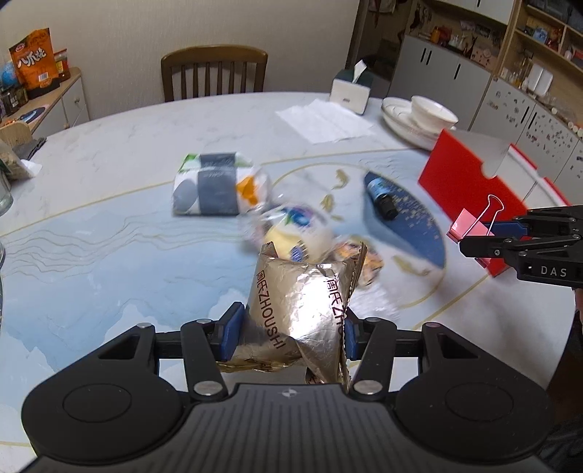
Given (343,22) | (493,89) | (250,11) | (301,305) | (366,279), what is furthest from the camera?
(493,89)

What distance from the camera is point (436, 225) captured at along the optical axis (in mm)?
353

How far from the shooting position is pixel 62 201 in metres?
0.290

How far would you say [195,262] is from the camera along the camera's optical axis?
0.262 meters

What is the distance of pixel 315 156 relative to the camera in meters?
0.417

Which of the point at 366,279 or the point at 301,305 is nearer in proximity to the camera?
the point at 301,305

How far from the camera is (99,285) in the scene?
0.226 m

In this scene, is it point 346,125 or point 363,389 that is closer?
point 363,389

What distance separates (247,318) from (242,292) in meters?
0.119

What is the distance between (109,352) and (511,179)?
0.692m

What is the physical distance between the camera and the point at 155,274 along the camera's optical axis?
0.806ft

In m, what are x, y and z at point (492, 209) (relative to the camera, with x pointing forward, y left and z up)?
(0.288, -0.272, 0.044)

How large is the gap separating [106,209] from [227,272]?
19.0cm

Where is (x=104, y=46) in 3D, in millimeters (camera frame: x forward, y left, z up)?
(683, 734, 783)

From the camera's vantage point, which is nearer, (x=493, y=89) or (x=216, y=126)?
(x=216, y=126)

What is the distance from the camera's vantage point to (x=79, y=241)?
255 mm

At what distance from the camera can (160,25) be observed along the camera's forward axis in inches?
29.06

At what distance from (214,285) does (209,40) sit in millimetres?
1130

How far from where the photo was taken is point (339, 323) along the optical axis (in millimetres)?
118

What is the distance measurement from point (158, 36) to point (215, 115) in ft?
2.491

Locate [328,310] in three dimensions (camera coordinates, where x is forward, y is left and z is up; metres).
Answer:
(0.120, -0.018, -0.031)

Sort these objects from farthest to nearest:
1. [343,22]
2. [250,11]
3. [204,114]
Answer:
[343,22]
[250,11]
[204,114]

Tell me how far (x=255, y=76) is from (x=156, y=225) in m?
1.000
